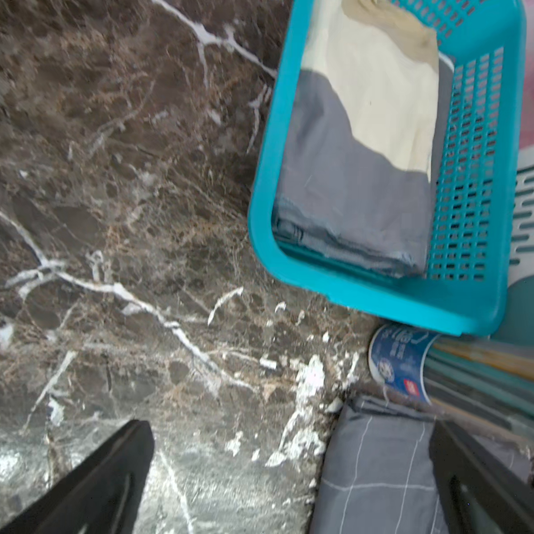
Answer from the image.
the basket near x=382, y=297 depth from viewpoint = 211 mm.
the basket near x=382, y=297 lateral offset = Right 64 mm.
